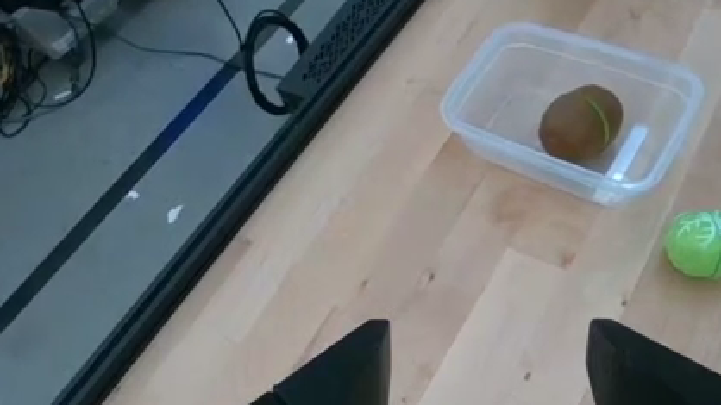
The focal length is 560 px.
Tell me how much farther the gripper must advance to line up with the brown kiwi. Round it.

12 inches in the pointing direction.

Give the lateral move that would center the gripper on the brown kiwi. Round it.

3 inches right to line up with the brown kiwi.

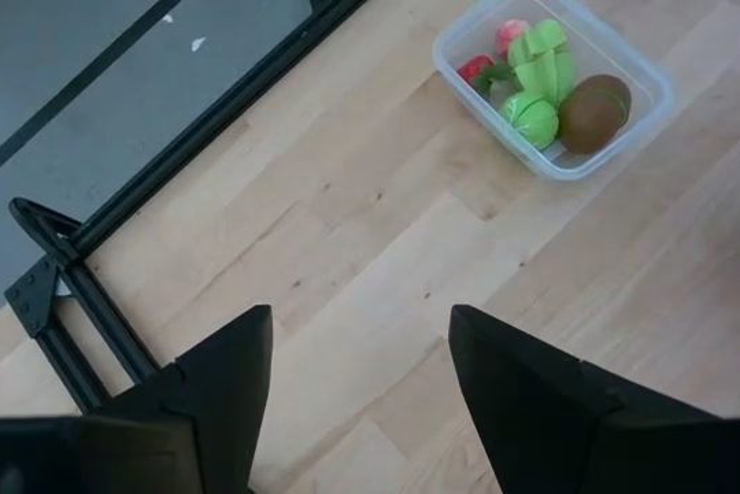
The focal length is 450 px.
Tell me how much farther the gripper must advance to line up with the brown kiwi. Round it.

11 inches in the pointing direction.

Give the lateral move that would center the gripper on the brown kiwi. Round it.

8 inches right to line up with the brown kiwi.

